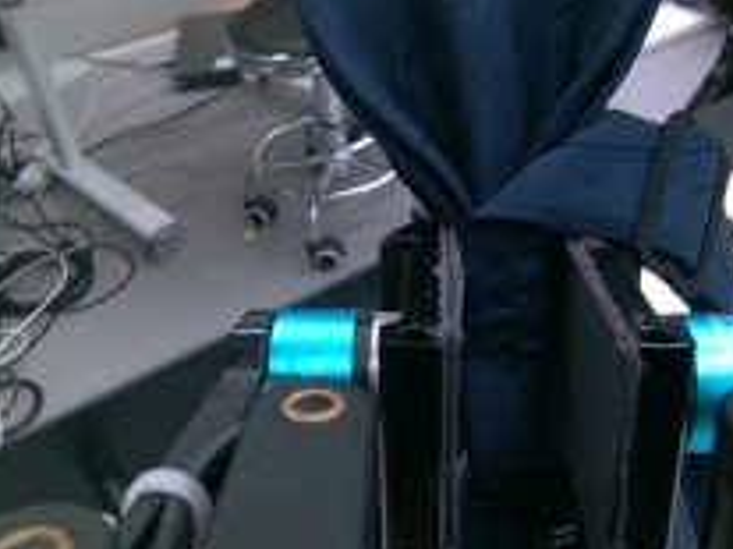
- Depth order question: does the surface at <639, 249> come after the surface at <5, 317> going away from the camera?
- no
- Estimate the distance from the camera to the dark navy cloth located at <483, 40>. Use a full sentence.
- The scene depth at the dark navy cloth located at <483, 40> is 3.5 inches.
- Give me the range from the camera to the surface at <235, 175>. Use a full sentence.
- The scene depth at the surface at <235, 175> is 71.3 inches.
